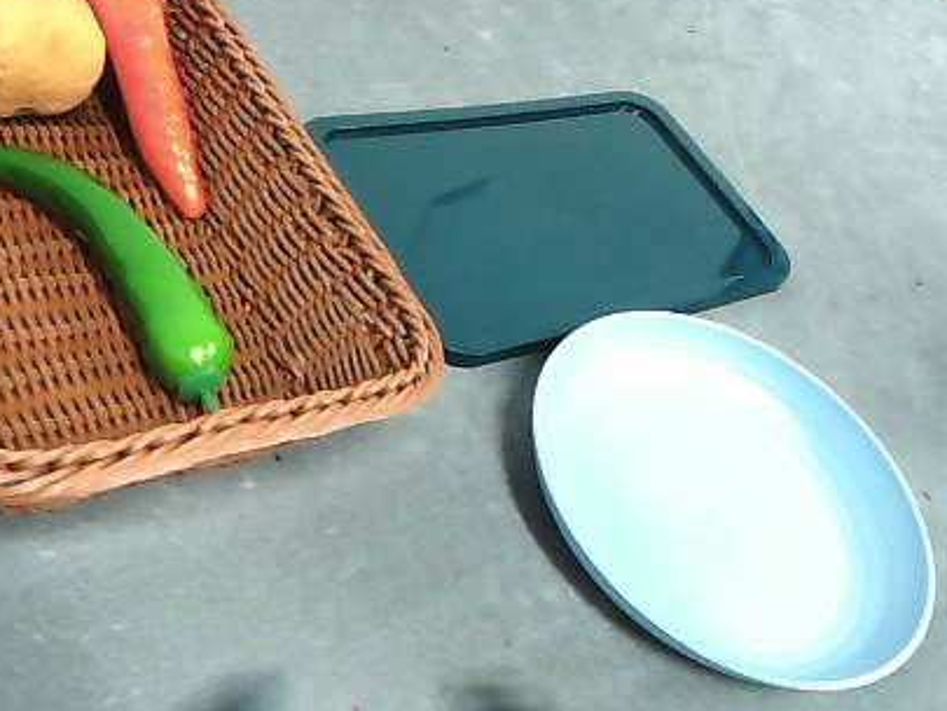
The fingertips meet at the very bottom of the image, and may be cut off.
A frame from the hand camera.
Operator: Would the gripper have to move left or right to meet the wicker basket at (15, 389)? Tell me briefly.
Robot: Left, no doubt.
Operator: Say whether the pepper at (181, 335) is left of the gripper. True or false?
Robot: true
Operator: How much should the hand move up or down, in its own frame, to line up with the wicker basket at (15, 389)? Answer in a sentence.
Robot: The gripper should go 3.0 centimeters down.
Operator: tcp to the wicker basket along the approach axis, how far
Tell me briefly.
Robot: Still 26.2 centimeters.
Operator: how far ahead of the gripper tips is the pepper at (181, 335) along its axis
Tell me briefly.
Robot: About 27.1 centimeters along the axis.
